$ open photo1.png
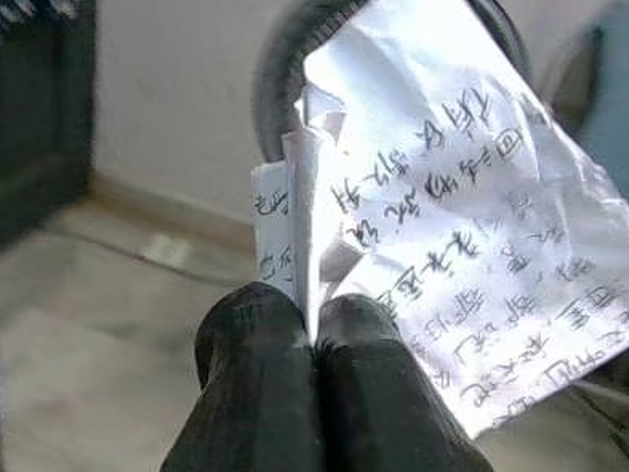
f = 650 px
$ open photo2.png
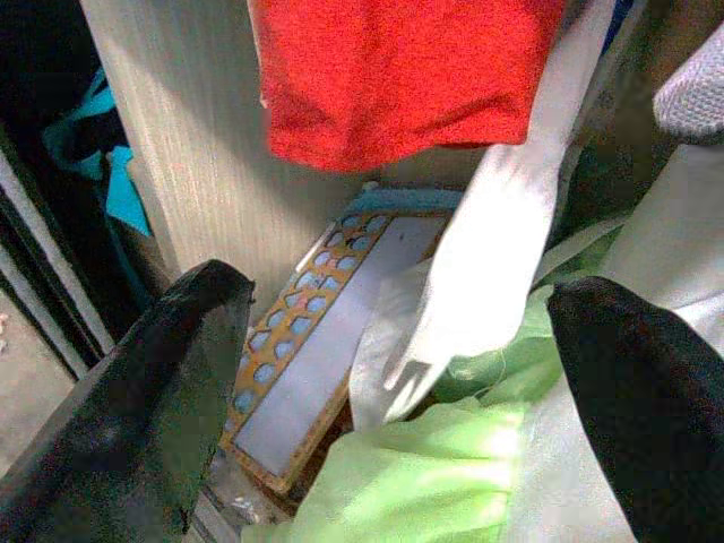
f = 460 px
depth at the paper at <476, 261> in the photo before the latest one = 4.8 in
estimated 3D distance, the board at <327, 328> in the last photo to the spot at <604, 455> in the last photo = 19.2 in
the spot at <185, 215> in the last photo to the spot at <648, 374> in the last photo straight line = 19.7 in
